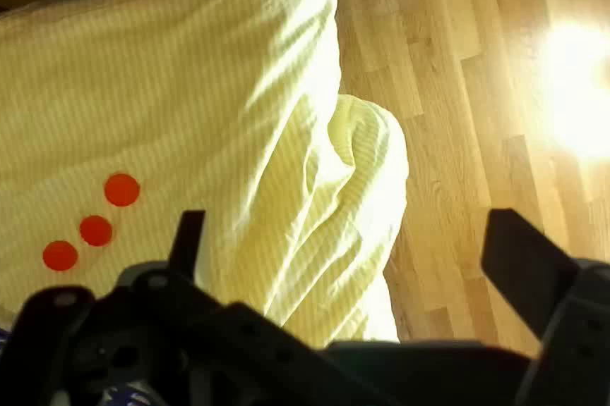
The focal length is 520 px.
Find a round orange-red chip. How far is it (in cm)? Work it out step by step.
Pixel: (59, 254)
Opposite edges: (42, 255), (77, 255)
Size in pixels = 77 - 42 = 35 px
Physical size ≈ 3.5 cm
Distance from the camera = focal length · physical size / size in pixels = 520 · 3.5 / 35 = 52.0 cm
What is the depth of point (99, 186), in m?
0.500
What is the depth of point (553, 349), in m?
0.088
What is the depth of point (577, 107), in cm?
128.4
